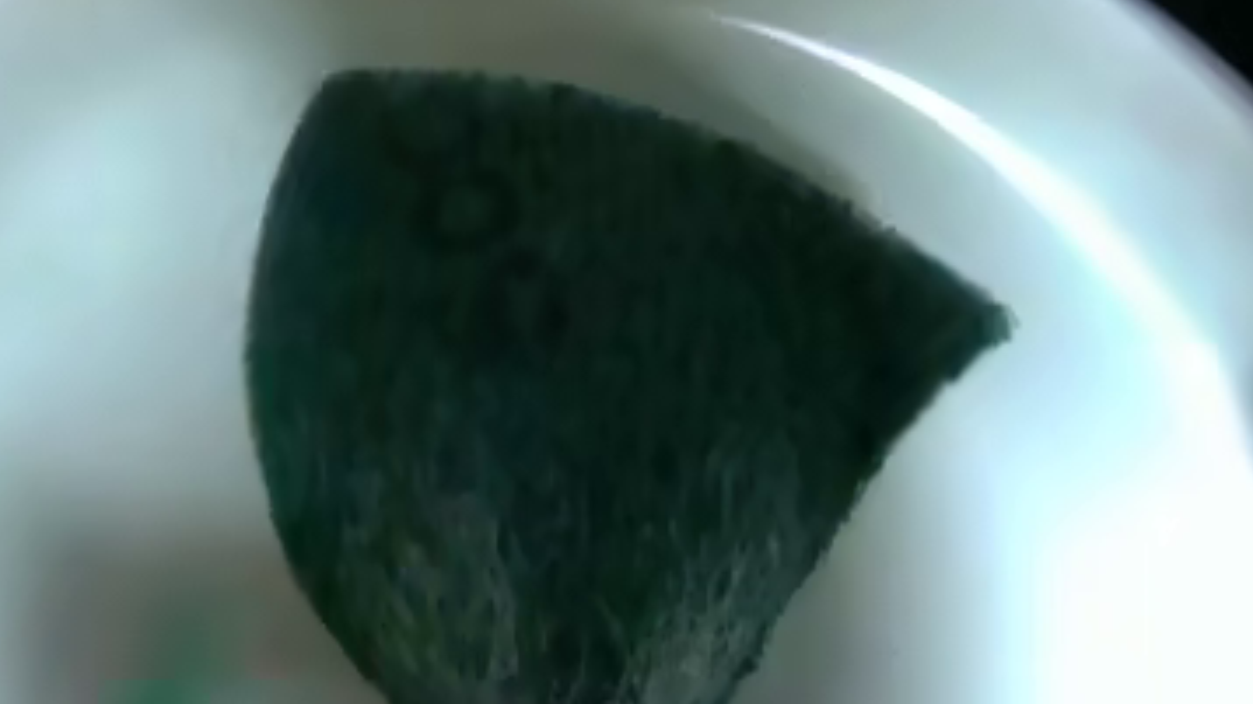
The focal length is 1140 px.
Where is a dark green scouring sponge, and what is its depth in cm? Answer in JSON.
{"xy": [565, 450], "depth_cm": 7.9}
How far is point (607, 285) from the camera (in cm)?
8.2
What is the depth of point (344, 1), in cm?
12.2
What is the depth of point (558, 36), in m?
0.122
